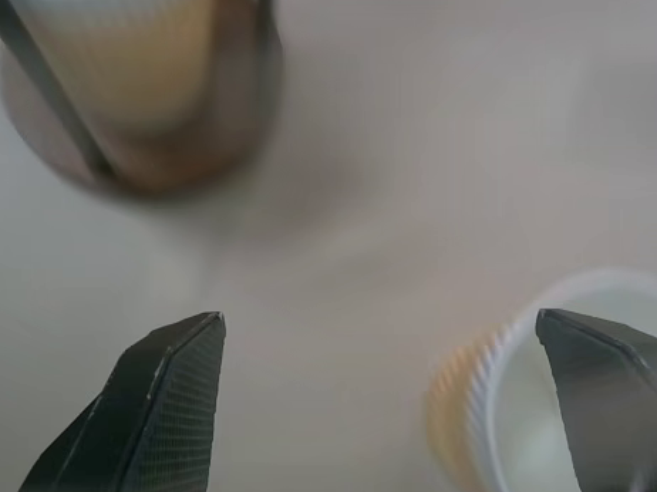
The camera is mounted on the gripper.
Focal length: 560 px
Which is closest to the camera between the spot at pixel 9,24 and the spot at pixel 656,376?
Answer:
spot at pixel 656,376
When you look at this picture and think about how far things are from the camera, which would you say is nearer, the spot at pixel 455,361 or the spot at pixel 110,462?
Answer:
spot at pixel 110,462
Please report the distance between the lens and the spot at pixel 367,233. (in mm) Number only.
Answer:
215
